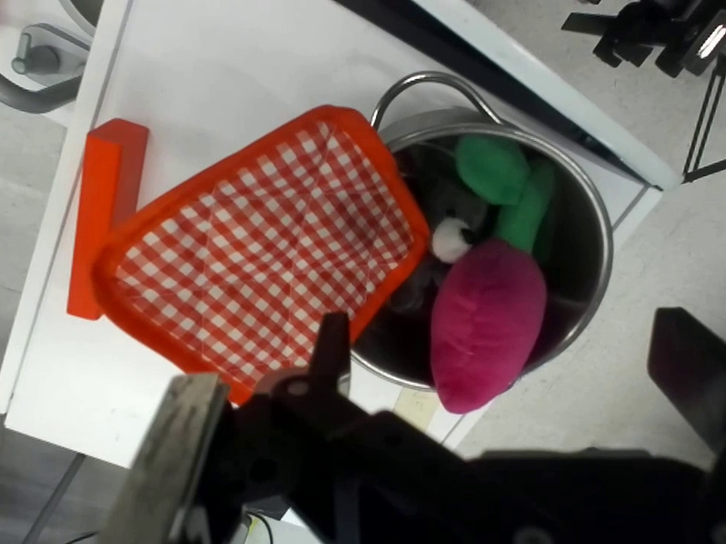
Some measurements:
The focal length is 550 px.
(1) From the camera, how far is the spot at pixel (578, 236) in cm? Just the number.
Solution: 23.3
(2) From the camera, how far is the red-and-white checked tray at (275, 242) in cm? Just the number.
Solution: 20.0
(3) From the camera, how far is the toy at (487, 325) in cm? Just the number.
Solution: 21.2
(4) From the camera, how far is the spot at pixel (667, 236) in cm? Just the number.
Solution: 115.7
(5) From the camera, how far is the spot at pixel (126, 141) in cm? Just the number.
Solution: 24.0
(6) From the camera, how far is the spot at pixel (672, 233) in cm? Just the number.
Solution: 115.5
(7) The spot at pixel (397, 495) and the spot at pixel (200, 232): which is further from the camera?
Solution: spot at pixel (200, 232)
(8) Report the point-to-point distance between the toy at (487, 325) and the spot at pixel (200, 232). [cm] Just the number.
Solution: 11.0
